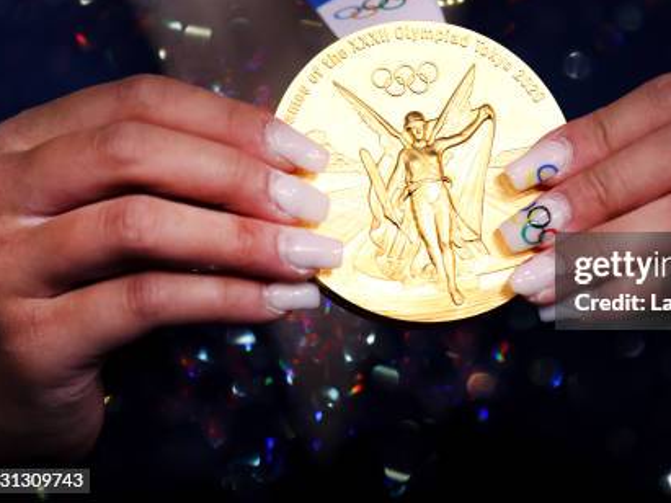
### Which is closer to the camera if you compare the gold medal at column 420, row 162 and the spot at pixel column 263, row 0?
It looks like the gold medal at column 420, row 162 is nearer.

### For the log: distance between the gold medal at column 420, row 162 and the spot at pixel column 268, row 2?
Close to 14 centimeters.

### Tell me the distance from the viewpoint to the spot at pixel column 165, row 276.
It's 38 centimeters away.

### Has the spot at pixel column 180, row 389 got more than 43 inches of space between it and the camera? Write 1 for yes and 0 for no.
0

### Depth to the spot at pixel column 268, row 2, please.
The camera is 52 centimeters from the spot at pixel column 268, row 2.

